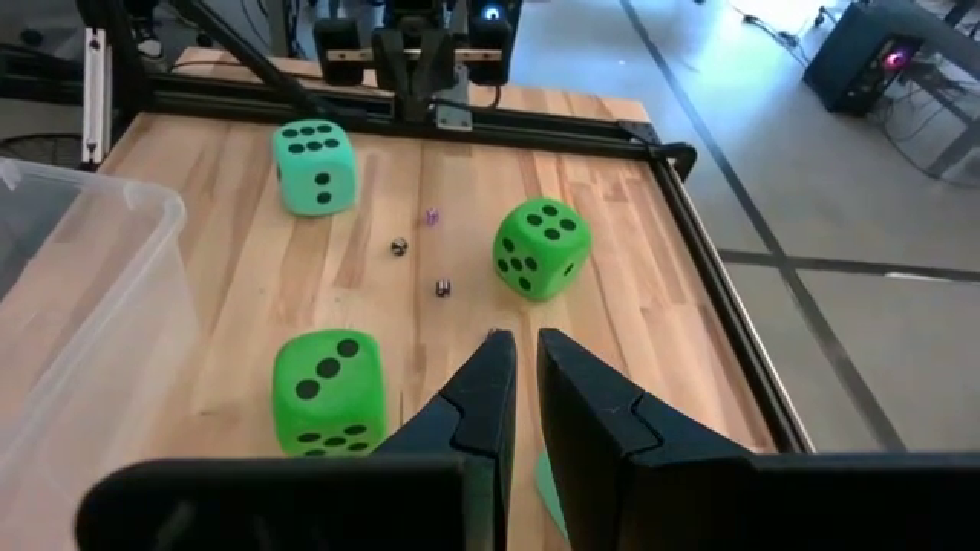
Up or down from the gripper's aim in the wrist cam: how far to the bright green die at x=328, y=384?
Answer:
149mm down
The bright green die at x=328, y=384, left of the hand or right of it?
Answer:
left
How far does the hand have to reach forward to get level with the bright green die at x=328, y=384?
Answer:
215mm
